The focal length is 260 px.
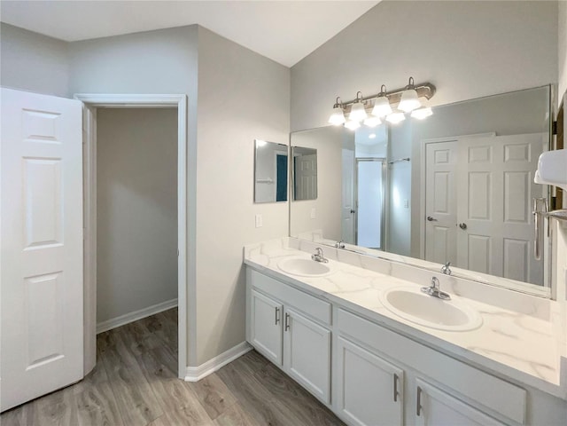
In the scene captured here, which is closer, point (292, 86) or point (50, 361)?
point (50, 361)

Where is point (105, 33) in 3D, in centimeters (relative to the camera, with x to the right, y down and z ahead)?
(-121, -122, 176)

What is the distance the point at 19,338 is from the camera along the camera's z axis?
5.24ft

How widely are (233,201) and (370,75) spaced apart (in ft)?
4.50

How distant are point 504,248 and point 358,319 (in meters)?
0.86

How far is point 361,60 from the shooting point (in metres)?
1.91

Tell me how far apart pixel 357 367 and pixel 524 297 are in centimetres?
89

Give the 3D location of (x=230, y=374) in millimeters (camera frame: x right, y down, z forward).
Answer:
(-398, 1216, 1949)

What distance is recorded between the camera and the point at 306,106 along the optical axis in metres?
2.31

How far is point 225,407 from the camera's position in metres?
1.65

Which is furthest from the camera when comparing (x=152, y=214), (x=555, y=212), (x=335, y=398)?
(x=152, y=214)

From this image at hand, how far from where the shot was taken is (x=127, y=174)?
8.52ft

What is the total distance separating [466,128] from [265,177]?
145 centimetres

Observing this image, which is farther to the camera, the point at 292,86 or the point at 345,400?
the point at 292,86

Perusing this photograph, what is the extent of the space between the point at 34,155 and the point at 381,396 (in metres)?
2.40

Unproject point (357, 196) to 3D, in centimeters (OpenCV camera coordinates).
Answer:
(59, -13, 204)

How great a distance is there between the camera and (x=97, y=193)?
241cm

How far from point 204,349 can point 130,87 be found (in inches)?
77.0

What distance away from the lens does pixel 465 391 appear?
983 mm

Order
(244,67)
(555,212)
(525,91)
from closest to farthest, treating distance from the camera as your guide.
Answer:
(555,212) < (525,91) < (244,67)

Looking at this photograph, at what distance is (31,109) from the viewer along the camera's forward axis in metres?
1.58

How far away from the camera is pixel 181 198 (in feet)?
5.96
